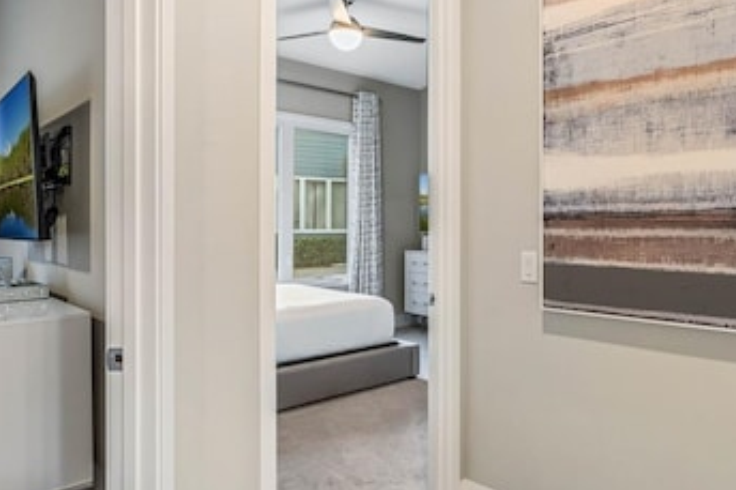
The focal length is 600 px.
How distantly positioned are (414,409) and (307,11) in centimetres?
294

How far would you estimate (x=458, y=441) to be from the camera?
2424mm

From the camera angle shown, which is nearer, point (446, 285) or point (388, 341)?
point (446, 285)

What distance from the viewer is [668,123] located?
169 cm

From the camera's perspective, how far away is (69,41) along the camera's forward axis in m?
2.83

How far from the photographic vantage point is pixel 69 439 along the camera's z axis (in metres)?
2.50

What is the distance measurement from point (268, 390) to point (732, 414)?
138 centimetres

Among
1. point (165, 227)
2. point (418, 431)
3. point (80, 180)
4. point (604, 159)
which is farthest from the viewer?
point (418, 431)

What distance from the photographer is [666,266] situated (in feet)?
5.64

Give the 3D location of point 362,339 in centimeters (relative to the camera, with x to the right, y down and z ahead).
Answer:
(-1, 66, 429)

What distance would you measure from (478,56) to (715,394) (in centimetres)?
147

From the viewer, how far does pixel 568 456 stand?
206 centimetres

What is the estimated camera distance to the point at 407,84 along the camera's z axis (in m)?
6.85

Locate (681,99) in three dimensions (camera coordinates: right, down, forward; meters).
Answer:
(0.93, -0.43, 1.66)

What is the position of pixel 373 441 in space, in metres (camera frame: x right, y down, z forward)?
(0.05, 1.05, 3.25)

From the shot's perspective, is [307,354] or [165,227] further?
[307,354]

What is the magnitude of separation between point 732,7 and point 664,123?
14.0 inches

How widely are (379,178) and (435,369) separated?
432 cm

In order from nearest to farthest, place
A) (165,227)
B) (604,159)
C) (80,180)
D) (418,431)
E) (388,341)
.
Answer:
1. (165,227)
2. (604,159)
3. (80,180)
4. (418,431)
5. (388,341)

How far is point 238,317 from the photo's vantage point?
1.81 metres

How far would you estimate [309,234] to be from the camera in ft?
21.0

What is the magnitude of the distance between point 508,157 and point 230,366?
4.01 ft

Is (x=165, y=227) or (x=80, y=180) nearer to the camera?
(x=165, y=227)
